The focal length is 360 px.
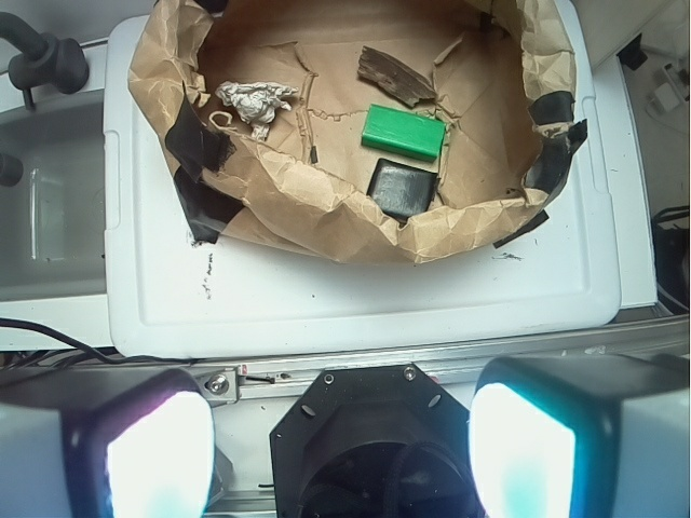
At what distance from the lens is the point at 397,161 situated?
281 millimetres

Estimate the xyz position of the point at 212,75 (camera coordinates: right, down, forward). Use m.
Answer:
(-0.097, -0.159, 0.291)

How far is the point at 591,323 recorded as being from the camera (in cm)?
28.3

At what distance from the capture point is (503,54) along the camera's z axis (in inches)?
10.33

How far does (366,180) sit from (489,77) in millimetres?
128

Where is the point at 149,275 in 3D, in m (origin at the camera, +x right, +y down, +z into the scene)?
(-0.146, 0.009, 0.288)

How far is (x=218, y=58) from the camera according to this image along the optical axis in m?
0.292

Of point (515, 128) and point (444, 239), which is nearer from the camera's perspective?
point (444, 239)

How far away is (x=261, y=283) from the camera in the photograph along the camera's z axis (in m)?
0.286

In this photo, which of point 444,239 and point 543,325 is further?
point 543,325

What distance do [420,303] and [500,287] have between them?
0.220ft

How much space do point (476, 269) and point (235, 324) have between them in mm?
199

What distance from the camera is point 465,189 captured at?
0.278m

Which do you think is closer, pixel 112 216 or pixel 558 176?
pixel 558 176

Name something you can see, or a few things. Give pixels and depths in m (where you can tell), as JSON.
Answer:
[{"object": "crinkled brown paper ring", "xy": [324, 222]}, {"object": "crumpled white wad", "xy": [256, 100], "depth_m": 0.265}, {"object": "white plastic lid", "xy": [356, 297], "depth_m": 0.285}, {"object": "smooth green block", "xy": [404, 132], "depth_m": 0.271}, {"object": "wood chip", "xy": [395, 77], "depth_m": 0.276}]

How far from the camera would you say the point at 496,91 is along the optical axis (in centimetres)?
27.3

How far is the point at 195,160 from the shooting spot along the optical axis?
190mm

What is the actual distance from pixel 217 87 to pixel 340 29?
0.366ft
